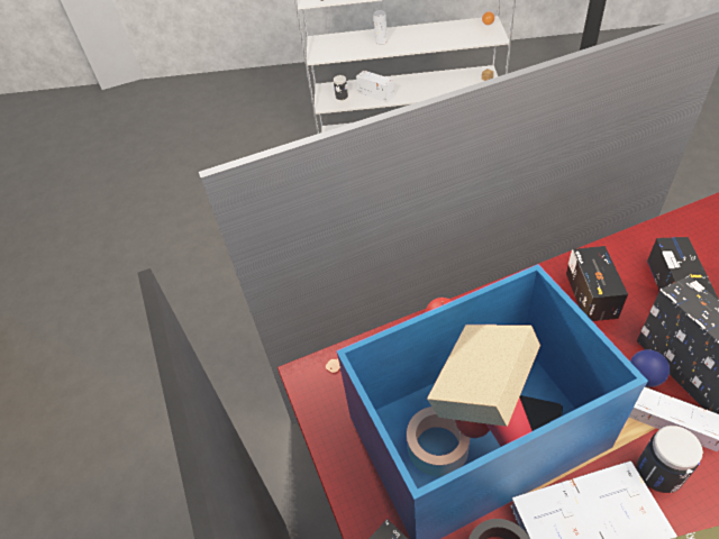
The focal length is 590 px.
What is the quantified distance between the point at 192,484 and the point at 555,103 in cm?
119.4

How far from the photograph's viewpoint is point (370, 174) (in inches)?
52.68

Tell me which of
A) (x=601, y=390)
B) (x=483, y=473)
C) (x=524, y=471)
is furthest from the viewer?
(x=601, y=390)

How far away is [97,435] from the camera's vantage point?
6.516 feet

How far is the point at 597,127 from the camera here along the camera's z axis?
1537 millimetres

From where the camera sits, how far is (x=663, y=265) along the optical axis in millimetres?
1195

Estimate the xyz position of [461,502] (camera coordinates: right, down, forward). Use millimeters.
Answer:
(148, 339, 854)

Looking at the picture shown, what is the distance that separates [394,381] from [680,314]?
503mm

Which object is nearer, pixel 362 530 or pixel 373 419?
pixel 373 419

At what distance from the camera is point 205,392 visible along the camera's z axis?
1.00 m

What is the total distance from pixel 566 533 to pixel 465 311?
1.220ft

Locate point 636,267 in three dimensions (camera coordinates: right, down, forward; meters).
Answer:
(0.598, -0.004, 1.267)

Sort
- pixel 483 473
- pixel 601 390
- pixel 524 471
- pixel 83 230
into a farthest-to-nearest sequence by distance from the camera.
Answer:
pixel 83 230 > pixel 601 390 > pixel 524 471 > pixel 483 473

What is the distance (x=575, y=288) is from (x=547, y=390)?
0.25m

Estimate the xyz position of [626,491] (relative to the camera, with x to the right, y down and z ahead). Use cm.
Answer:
(42.1, 35.0, 92.6)

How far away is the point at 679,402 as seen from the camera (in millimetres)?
1011

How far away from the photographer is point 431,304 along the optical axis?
1.18 m

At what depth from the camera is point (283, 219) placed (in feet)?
4.35

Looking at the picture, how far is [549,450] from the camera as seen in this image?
869 mm

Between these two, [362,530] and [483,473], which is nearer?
[483,473]

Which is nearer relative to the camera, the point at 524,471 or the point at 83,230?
the point at 524,471

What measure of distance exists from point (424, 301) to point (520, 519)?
89.1 cm

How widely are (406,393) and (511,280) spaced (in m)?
0.29
